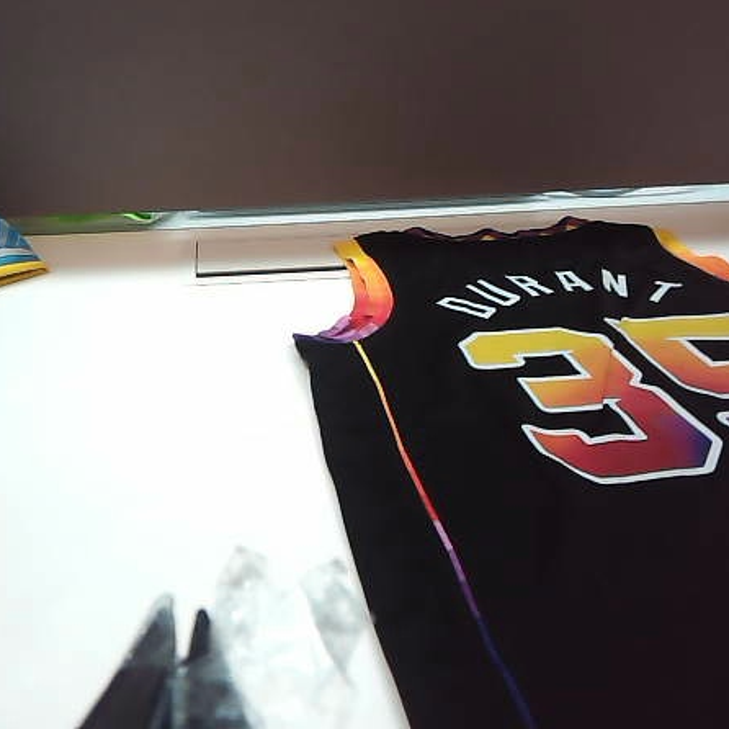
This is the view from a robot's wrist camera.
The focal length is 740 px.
In the gripper's forward direction, the gap from the tips to the basketball jersey located at (541, 398) measures 31 cm.
Relative to the gripper, the basketball jersey located at (541, 398) is on the right.
